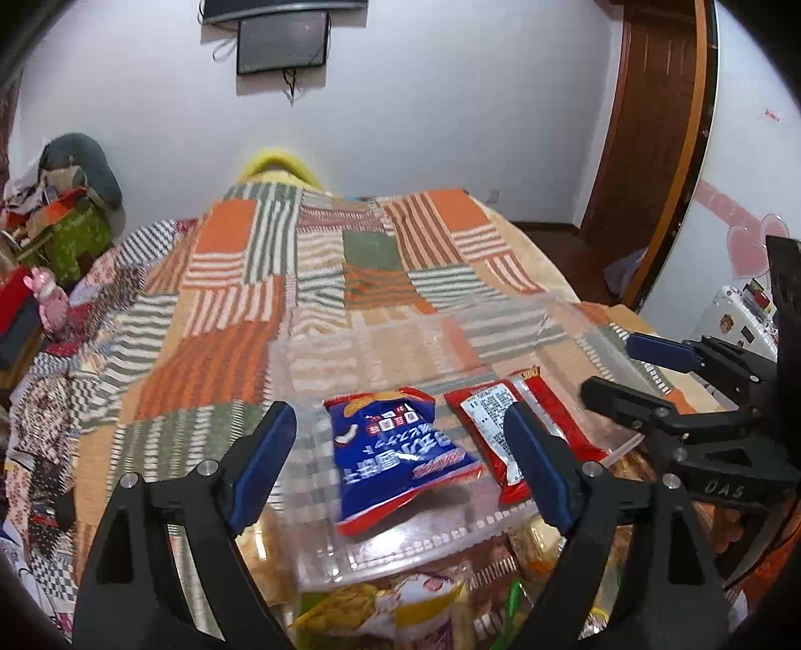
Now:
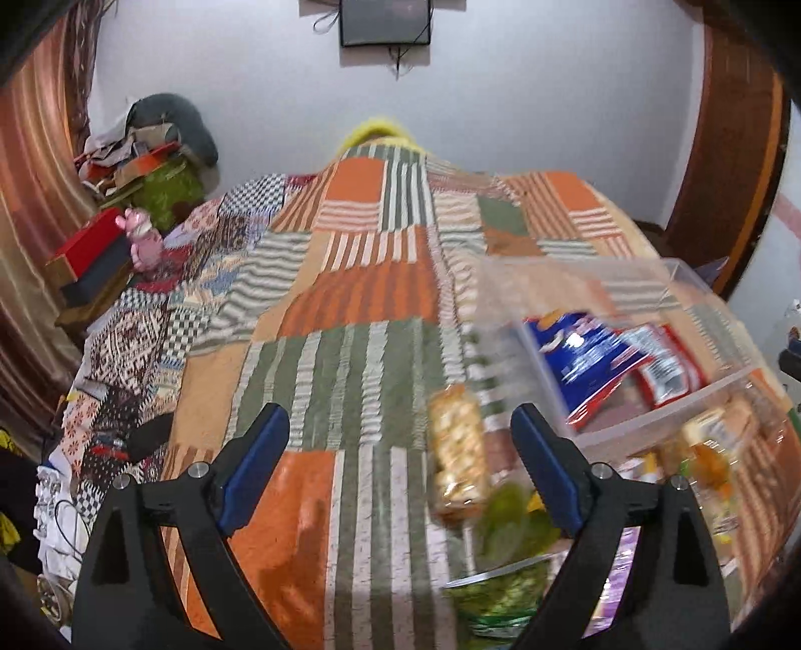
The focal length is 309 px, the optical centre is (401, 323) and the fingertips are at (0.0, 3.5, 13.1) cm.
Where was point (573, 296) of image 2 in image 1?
[422, 350]
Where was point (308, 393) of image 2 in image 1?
[153, 479]
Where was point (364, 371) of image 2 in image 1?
[188, 461]
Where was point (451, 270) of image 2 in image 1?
[291, 332]
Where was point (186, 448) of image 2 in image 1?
[84, 525]
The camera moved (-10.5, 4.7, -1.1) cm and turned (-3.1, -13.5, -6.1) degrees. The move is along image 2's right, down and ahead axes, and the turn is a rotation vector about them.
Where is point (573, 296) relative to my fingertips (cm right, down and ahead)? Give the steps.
Same point in image 1: (422, 350)
Lens distortion: too large to triangulate
Depth ≈ 30.6 cm
Right of the camera ≈ 19.2 cm
Down from the camera ≈ -3.1 cm
Offset = (right, down, depth) − fingertips = (19.2, -3.1, 30.6) − (0.0, 3.5, 13.1) = (19.2, -6.6, 17.5) cm
Would the fingertips close on that exact spot? no
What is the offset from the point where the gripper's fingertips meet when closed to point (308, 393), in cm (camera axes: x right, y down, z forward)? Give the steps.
Same point in image 1: (153, 479)
Lens distortion: too large to triangulate
Depth ≈ 24.2 cm
Right of the camera ≈ -7.7 cm
Down from the camera ≈ 5.7 cm
Offset = (right, down, depth) − fingertips = (-7.7, 5.7, 24.2) − (0.0, 3.5, 13.1) = (-7.7, 2.2, 11.1) cm
Would the fingertips close on that exact spot? no
